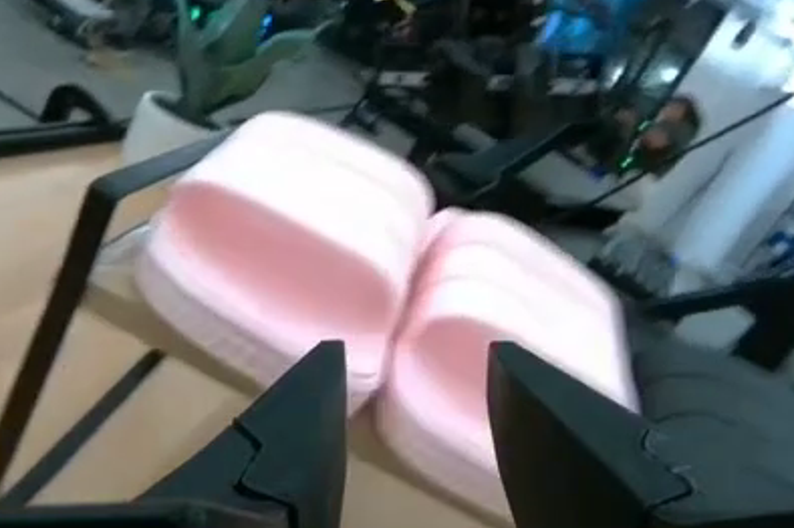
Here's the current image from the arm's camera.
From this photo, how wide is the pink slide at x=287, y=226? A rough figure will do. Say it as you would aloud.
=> Nine centimetres
